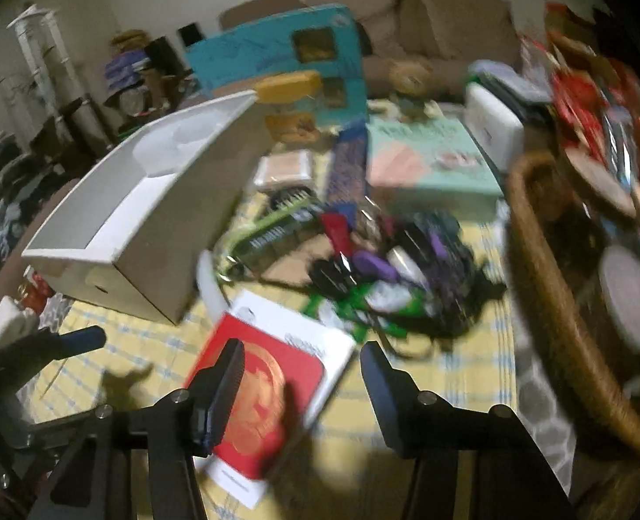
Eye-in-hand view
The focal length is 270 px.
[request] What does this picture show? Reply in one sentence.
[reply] A robot gripper's black jaws reach toward a cluttered table with a yellow checked cloth, holding an open white box, a red and white card or booklet, a pile of small colourful items and a wicker basket.
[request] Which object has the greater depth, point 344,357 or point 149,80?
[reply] Point 149,80.
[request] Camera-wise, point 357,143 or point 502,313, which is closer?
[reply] It looks like point 502,313 is nearer.
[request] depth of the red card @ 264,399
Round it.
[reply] The red card @ 264,399 sits about 16 cm away.
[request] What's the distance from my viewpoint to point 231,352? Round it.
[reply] I'd estimate 10 cm.
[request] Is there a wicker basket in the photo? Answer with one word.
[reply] Yes
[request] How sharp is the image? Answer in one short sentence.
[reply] The image is rather blurry, so fine details and small text are hard to make out.
